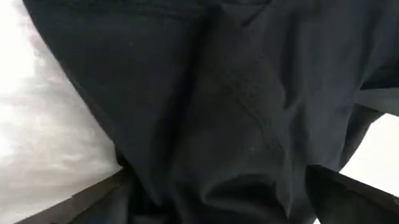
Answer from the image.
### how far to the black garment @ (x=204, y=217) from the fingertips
2.0 cm

